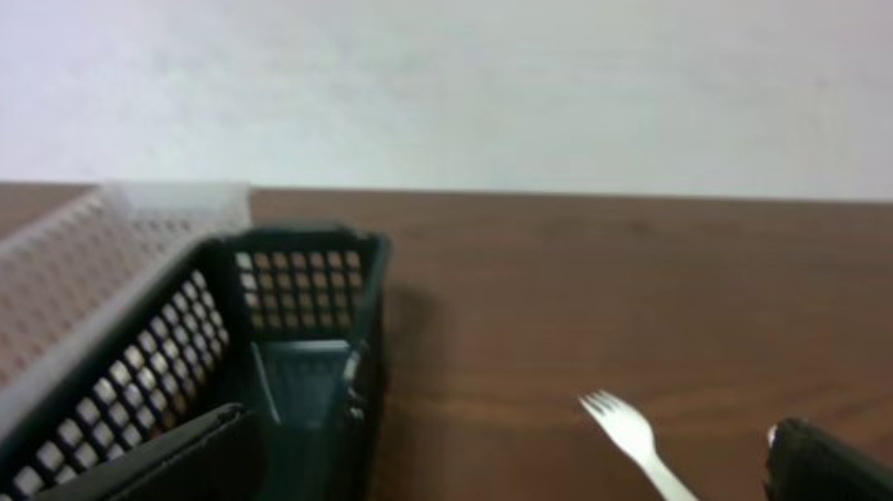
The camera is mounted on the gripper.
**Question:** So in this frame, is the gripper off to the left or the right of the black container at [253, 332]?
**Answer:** right

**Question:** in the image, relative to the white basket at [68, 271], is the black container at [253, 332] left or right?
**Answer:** right

